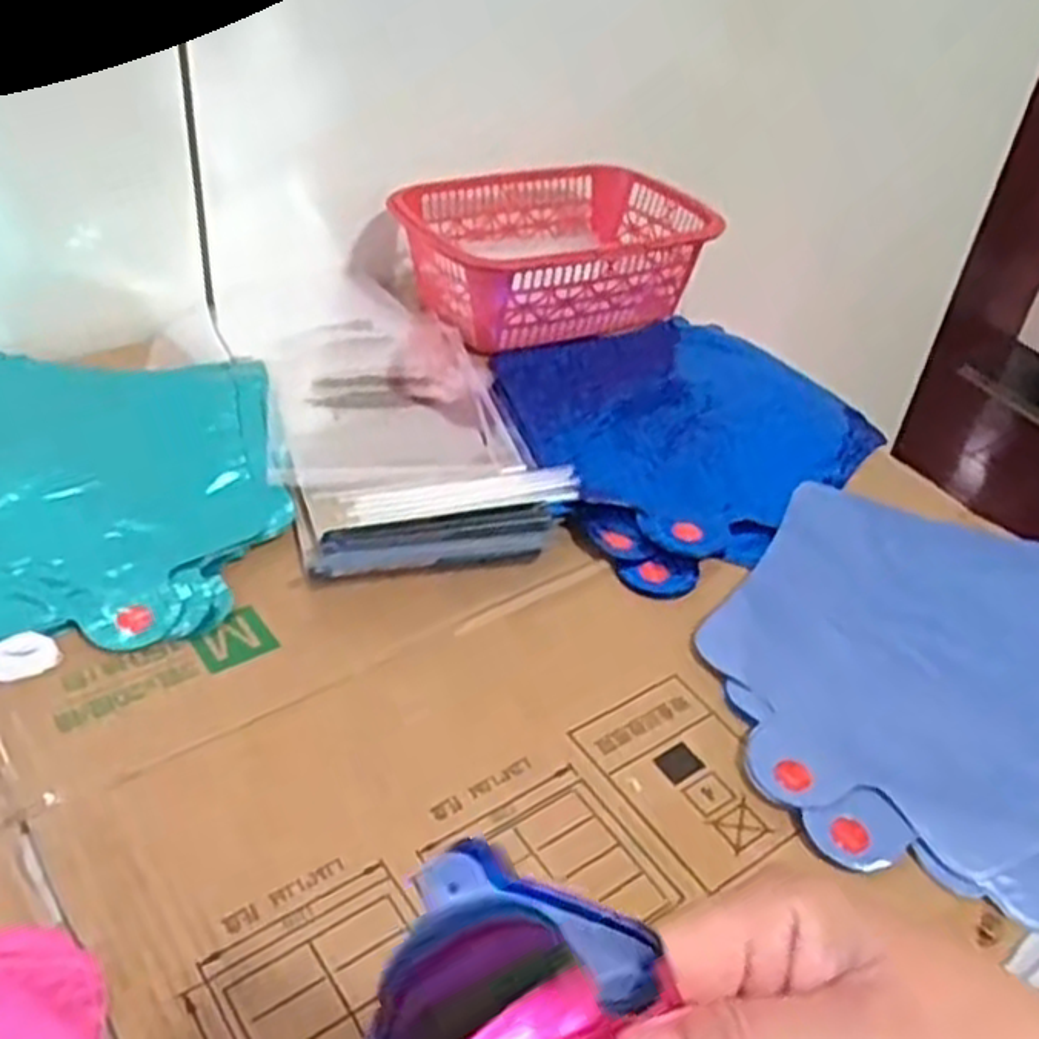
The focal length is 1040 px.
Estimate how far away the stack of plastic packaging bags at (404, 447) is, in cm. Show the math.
Edge pixels: (269, 475), (577, 477)
Actual span ≈ 18.2 cm
Apparent span = √((577 − 269)² + (477 − 475)²) = 308 px
Distance from the camera = focal length × actual span ÷ apparent span = 1040 × 18.2 ÷ 308 = 61.5 cm
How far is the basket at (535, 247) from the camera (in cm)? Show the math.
Edge pixels: (413, 273), (725, 223)
Actual span ≈ 22.4 cm
Apparent span = √((725 − 413)² + (273 − 223)²) = 316 px
Distance from the camera = focal length × actual span ÷ apparent span = 1040 × 22.4 ÷ 316 = 73.7 cm
